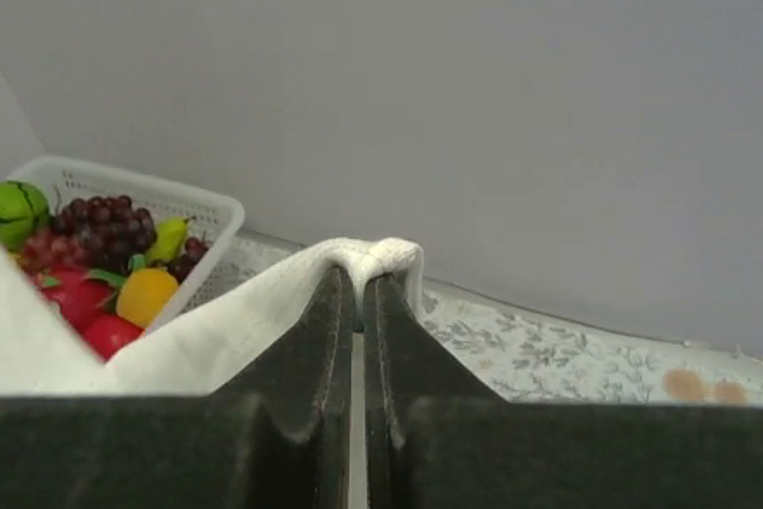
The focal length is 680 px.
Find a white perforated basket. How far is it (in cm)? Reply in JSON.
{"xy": [64, 179], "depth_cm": 87.2}
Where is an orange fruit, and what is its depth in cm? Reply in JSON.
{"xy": [149, 288], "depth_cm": 69.2}
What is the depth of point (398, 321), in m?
0.108
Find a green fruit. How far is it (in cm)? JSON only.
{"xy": [11, 206], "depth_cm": 79.2}
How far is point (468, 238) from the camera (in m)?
0.748
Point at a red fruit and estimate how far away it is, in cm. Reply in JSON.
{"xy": [80, 296], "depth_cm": 70.1}
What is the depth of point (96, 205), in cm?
78.8
